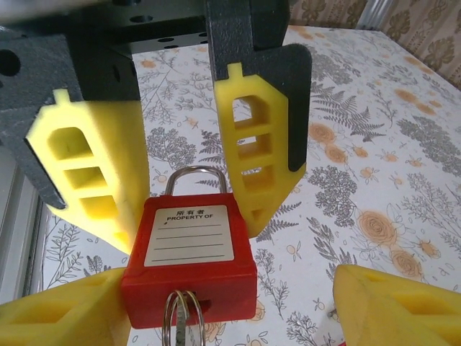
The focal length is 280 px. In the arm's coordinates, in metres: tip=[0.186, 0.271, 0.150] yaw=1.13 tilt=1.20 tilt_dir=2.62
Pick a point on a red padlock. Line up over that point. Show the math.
Red padlock: pixel (188, 256)
Where the gripper would land: (236, 280)
Error right in the image ≈ -0.017 m
Error up in the image ≈ 0.002 m
Image right, in the arm's axes = (cos(yaw), sin(yaw)) = (cos(1.13), sin(1.13)) = (0.427, 0.904)
Image up, in the arm's axes = (-sin(yaw), cos(yaw)) = (-0.904, 0.427)
Move = error right × image right + error up × image up = -0.017 × (0.427, 0.904) + 0.002 × (-0.904, 0.427) = (-0.009, -0.015) m
Target = tip + move = (0.186, 0.271) + (-0.009, -0.015) = (0.177, 0.256) m
Distance to move = √((-0.009)² + (-0.015)²) = 0.017 m
Lined up before moving (within 0.02 m)? 0.017 < 0.02, so yes
